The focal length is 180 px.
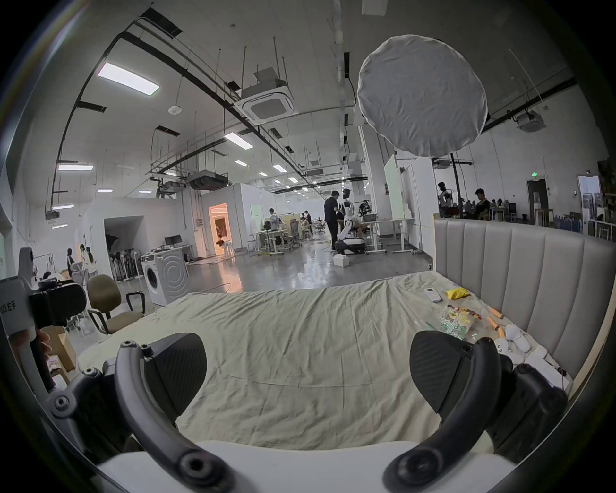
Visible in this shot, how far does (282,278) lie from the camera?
3262 mm

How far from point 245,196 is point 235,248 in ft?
7.367

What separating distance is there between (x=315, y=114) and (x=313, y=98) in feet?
3.258

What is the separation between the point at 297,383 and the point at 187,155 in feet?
21.538

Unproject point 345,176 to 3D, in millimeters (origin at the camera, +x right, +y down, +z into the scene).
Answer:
(1615, -3013, 7341)

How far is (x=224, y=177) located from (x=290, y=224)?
3.742 m

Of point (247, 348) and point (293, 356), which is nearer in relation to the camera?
point (293, 356)

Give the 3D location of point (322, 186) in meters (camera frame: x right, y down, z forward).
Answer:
(0.636, -2.580, 7.505)

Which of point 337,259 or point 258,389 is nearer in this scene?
point 258,389

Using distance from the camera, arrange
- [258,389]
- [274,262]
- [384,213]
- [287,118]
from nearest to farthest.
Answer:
[258,389]
[274,262]
[384,213]
[287,118]

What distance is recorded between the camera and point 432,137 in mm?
849

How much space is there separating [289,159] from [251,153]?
1738mm

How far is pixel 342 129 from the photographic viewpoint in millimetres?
6180

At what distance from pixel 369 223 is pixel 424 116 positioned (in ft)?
10.983

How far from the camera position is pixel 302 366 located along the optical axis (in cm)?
49.1

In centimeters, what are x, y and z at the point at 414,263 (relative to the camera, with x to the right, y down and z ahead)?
(177.3, 27.9, 270.2)

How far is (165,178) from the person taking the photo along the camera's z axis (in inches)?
226.21

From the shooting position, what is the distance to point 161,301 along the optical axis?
7.038ft

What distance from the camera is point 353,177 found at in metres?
7.154

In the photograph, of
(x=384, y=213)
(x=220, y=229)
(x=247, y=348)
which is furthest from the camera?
(x=220, y=229)

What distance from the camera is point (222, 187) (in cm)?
717.5

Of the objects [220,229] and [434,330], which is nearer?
[434,330]

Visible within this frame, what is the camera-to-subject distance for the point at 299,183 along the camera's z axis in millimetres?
7692
